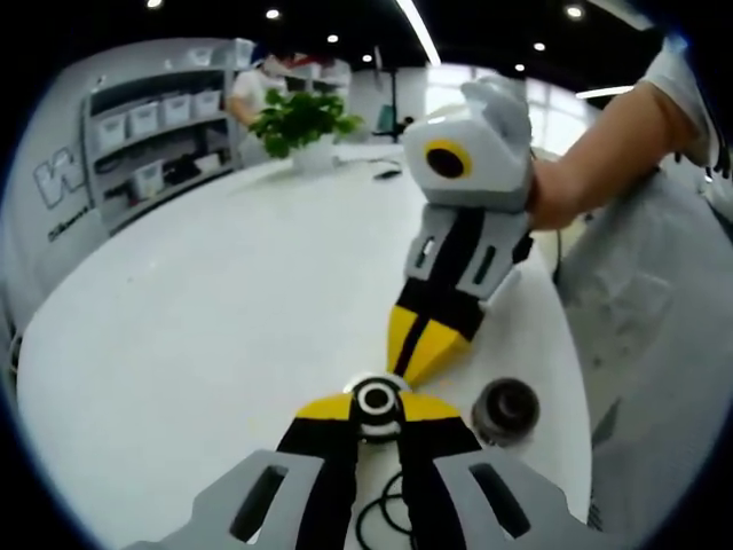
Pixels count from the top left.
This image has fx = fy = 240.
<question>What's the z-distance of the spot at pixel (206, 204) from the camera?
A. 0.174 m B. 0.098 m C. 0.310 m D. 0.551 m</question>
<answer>D</answer>
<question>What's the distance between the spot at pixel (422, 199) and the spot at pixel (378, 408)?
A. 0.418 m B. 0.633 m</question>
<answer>A</answer>
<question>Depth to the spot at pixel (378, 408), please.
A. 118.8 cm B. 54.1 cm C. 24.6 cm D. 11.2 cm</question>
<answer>D</answer>
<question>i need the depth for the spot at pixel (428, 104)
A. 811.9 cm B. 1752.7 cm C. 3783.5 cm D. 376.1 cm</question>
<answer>D</answer>
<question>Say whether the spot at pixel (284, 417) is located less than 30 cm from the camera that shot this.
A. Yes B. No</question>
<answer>A</answer>
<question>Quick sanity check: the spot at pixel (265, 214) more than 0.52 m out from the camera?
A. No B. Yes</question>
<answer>A</answer>
